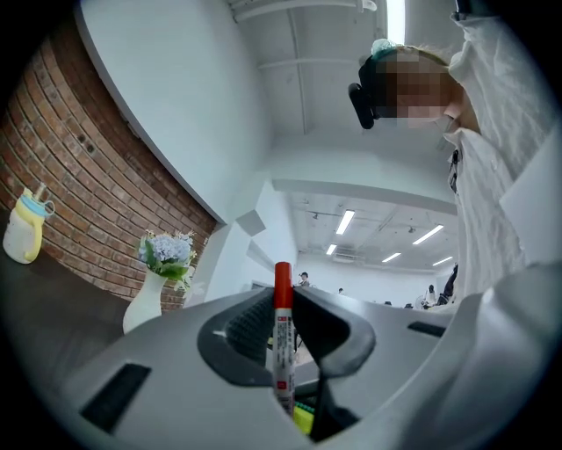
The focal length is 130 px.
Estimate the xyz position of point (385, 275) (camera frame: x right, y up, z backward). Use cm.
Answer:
(474.5, -231.1, -499.1)

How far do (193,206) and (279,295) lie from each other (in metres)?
1.10

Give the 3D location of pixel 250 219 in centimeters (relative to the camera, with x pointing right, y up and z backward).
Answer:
(-31.5, 5.9, -129.8)

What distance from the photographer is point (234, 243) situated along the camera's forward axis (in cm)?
122.4

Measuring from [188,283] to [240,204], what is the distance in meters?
1.06

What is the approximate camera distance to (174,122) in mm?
516

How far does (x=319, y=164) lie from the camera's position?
152.4 cm

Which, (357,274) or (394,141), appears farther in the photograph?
(357,274)

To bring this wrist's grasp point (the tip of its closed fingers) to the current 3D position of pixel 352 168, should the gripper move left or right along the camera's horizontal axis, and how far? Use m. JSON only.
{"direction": "right", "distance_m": 0.833}

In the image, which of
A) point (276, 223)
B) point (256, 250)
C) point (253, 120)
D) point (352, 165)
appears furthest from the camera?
point (276, 223)

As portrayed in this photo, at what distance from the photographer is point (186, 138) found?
631mm

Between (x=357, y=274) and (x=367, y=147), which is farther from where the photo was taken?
(x=357, y=274)

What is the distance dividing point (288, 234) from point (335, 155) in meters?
2.63

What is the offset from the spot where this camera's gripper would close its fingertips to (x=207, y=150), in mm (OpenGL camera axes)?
(-553, 597, -712)

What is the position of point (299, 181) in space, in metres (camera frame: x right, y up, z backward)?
(0.201, 0.506, -1.485)

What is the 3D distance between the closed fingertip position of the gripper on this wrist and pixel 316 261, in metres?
6.15

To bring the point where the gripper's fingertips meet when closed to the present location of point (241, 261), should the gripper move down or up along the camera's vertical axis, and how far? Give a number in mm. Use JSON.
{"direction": "down", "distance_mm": 340}

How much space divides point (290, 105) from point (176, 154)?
5.742 feet

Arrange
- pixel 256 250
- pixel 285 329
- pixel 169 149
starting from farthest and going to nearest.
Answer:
1. pixel 256 250
2. pixel 169 149
3. pixel 285 329

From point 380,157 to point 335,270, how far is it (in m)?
5.10

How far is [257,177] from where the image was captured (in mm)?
1424

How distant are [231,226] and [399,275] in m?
7.36

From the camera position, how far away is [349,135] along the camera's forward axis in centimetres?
175.9

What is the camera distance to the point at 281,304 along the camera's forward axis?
0.10 meters

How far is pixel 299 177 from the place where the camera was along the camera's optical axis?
1.48 metres

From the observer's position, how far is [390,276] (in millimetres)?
4927

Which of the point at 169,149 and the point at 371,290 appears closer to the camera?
the point at 169,149
